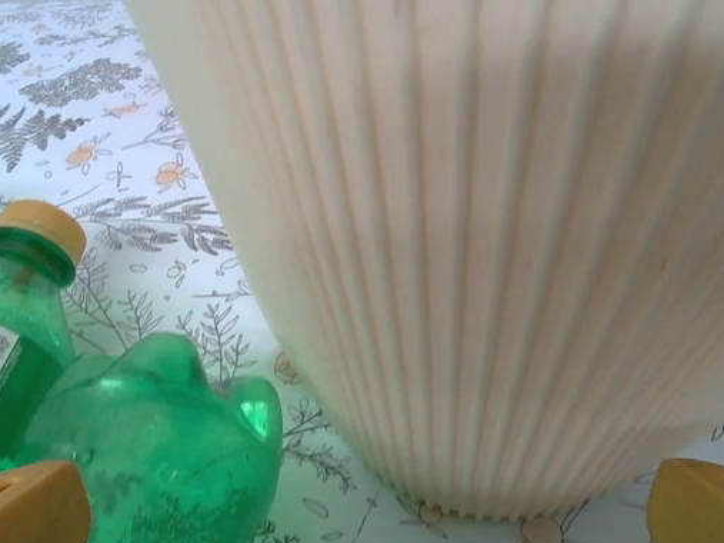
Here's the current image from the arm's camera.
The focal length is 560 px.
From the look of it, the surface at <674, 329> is 8 centimeters from the camera.
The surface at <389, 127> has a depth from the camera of 6 centimeters.
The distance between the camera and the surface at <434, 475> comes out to 13 centimeters.
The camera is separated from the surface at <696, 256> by 7 centimeters.
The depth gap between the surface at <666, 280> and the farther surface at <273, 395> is 7 centimeters.
